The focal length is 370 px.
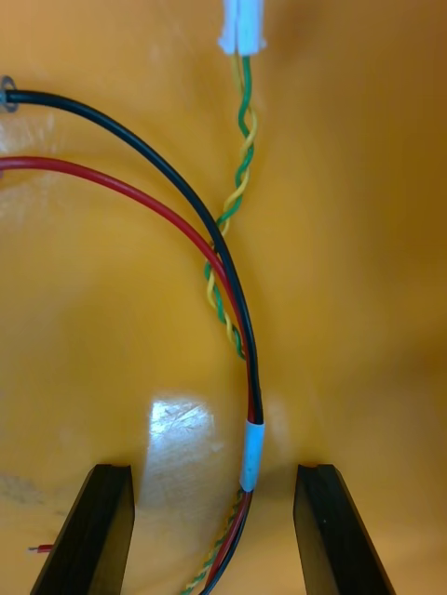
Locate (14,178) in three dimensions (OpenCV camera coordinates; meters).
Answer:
(-0.036, -0.021, 0.065)

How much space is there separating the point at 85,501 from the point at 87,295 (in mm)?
49

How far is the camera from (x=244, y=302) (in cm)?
7.4

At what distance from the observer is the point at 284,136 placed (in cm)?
6.4

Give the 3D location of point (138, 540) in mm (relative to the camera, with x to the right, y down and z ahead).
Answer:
(-23, 72, 108)

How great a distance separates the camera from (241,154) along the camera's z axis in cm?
6.5

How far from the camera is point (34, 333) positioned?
0.255ft

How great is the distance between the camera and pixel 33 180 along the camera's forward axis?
0.214 ft

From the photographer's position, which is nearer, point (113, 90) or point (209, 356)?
point (113, 90)

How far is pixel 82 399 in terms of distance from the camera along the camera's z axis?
8.5 centimetres

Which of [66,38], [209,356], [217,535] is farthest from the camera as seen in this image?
[217,535]

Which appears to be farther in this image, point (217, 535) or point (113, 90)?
point (217, 535)

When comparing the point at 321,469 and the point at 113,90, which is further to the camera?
the point at 321,469

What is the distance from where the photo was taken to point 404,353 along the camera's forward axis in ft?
0.278

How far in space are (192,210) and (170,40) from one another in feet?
0.089

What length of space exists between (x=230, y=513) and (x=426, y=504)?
0.058 meters

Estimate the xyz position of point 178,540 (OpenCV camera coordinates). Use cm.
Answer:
(-1.1, 7.3, 10.9)

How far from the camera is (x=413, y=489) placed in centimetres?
10.5

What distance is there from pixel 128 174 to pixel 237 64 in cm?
2.6

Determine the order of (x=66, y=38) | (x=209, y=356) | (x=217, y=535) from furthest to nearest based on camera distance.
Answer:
(x=217, y=535)
(x=209, y=356)
(x=66, y=38)

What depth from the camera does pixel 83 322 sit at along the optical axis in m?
0.077

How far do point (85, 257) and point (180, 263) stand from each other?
0.018 meters

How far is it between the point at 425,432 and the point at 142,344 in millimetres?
77
